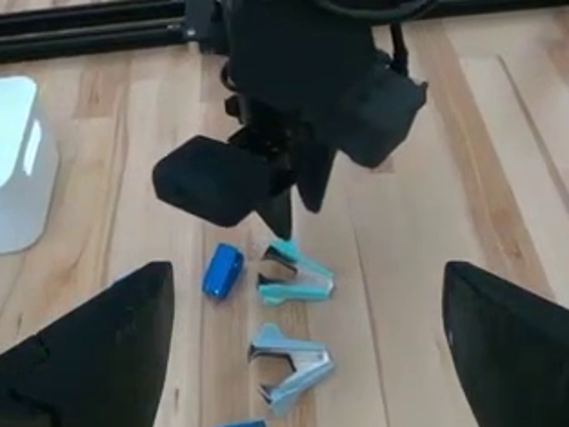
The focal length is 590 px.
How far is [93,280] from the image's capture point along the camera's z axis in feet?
1.526

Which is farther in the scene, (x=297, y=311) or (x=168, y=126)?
(x=168, y=126)

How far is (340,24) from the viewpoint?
9.56 inches

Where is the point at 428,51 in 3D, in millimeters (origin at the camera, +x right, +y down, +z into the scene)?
(149, -168, 611)

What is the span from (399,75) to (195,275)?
0.227m

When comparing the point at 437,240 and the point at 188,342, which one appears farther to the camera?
the point at 437,240

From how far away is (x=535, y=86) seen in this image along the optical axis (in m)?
0.569

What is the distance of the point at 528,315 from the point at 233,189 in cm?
23.6

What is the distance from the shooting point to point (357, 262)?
46.1 cm

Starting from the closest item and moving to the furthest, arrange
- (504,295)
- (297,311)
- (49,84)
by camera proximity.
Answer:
(504,295) < (297,311) < (49,84)

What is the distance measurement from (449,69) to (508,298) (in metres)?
0.540

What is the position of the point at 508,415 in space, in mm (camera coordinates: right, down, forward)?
(32, 29, 87)

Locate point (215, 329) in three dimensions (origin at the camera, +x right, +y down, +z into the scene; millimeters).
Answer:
(-51, 85, 433)

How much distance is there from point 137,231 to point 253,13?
299 mm

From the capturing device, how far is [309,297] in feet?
1.443

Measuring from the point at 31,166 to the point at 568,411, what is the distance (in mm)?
471

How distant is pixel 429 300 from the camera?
437mm

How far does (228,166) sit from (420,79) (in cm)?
33.2

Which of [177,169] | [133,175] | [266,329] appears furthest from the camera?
[133,175]

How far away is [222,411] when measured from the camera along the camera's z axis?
0.397 meters

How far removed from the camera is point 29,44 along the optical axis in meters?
0.645

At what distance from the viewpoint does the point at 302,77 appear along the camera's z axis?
0.252 m

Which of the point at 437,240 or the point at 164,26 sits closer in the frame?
the point at 437,240
